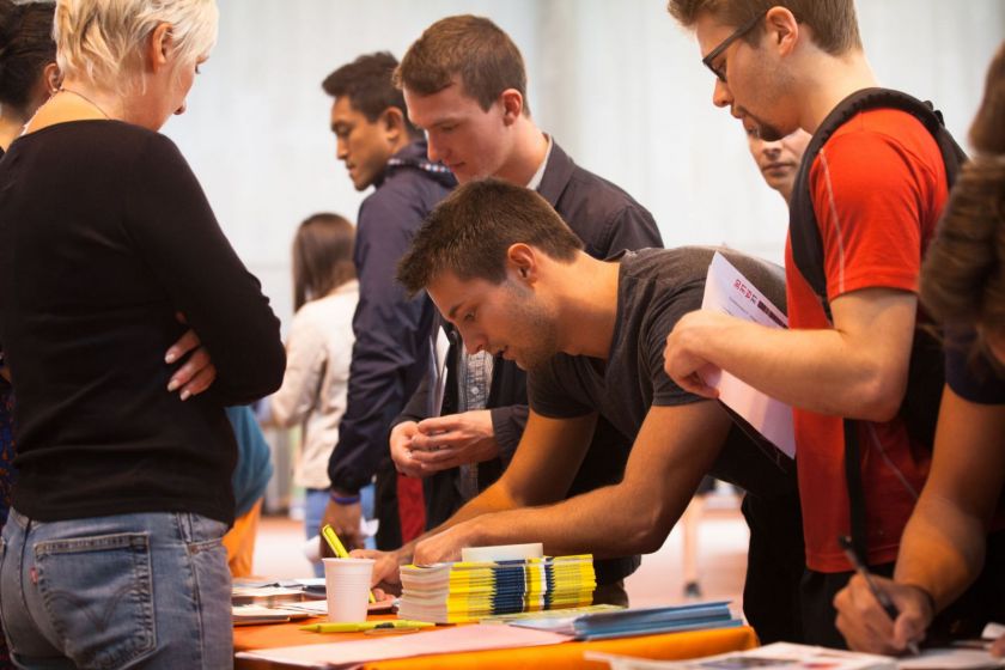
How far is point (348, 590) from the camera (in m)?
2.890
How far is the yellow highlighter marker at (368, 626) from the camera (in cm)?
282.8
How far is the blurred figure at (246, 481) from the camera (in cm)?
442.7
